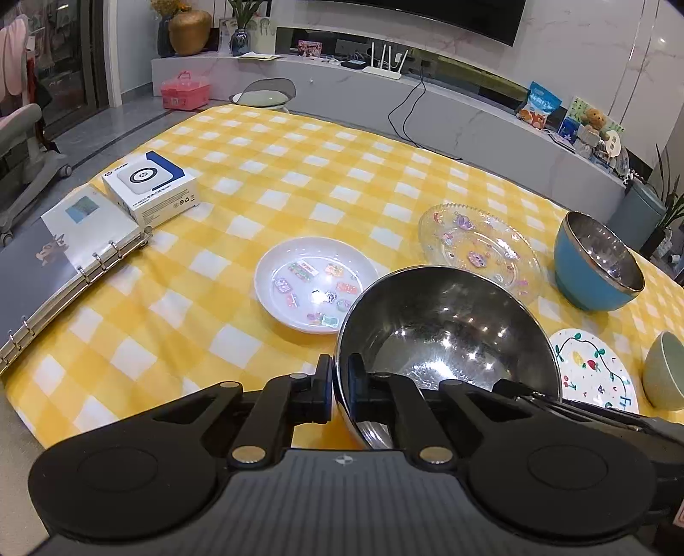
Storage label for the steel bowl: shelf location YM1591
**Question:** Out of the surface at (375, 338) and the surface at (606, 386), which is closer in? Reply in plain English.
**Answer:** Weighing the surface at (375, 338) against the surface at (606, 386) for camera distance, the nearer is the surface at (375, 338).

**Question:** Which one is closer to the lens, the surface at (579, 263) or the surface at (473, 288), in this image? Reply in plain English.
**Answer:** When the surface at (579, 263) and the surface at (473, 288) are compared by distance to the camera, the closer is the surface at (473, 288).

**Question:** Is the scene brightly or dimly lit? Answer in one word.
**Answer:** Brightly

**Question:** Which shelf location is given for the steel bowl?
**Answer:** The shelf location given for the steel bowl is YM1591.

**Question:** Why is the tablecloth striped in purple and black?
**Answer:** It isn't; the tablecloth has a yellow and white checked pattern.

**Question:** Find the depth of the small white plate near (316, 285). No need to be exact. Reply in plain English.
**Answer:** The small white plate near (316, 285) lies at roughly 25 cm from the camera.

**Question:** Say which is nearer to the lens: the surface at (427, 92) or the yellow checked tablecloth near (299, 171). Reply in plain English.
**Answer:** Between the surface at (427, 92) and the yellow checked tablecloth near (299, 171), the lens is nearest to the yellow checked tablecloth near (299, 171).

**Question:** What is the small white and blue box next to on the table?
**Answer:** It is next to the open ring binder.

